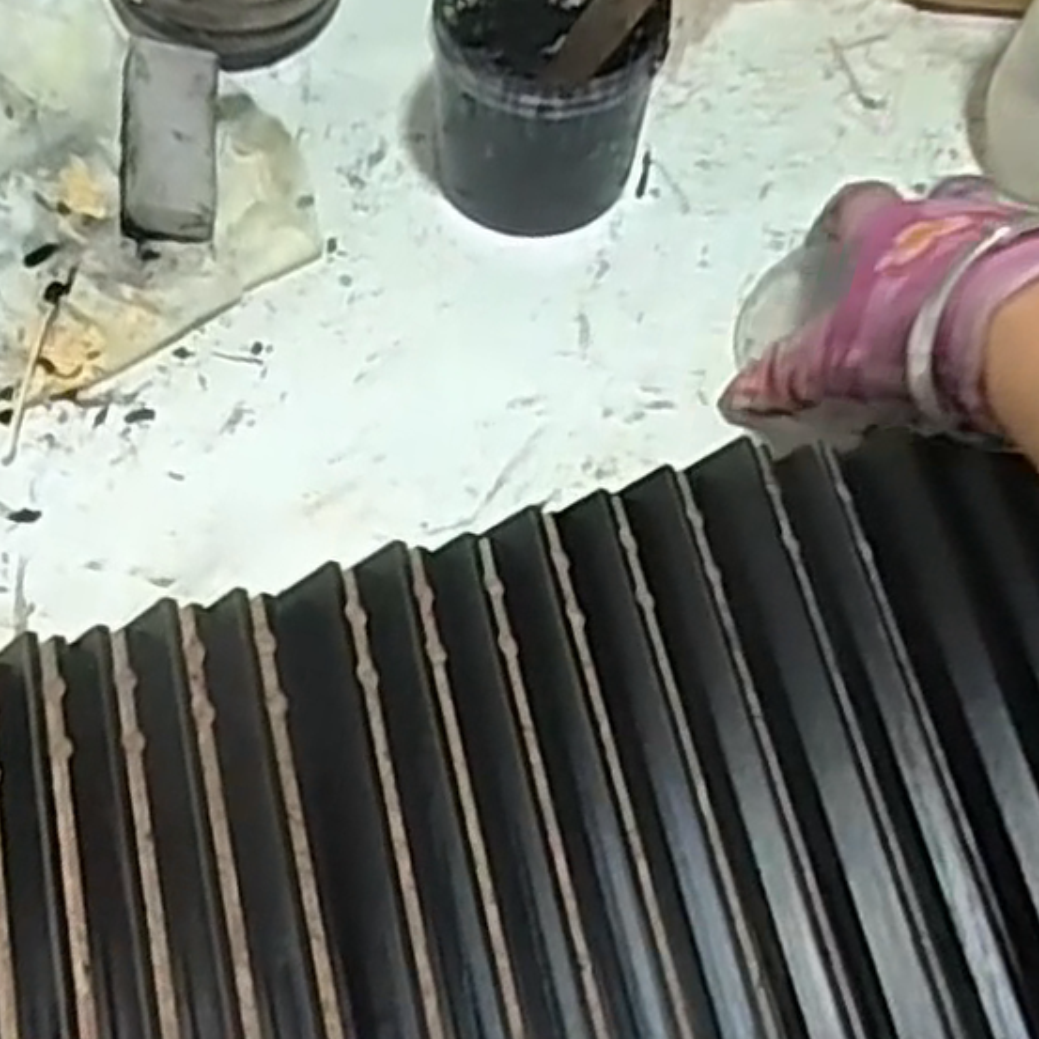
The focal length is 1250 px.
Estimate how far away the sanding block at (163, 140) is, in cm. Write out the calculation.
Edge pixels: (169, 44), (168, 241)
True span ≈ 7.4 cm
Span in the image = √((169 − 168)² + (241 − 44)²) = 197 px
Depth = focal length × true span ÷ span in the image = 1250 × 7.4 ÷ 197 = 47.0 cm
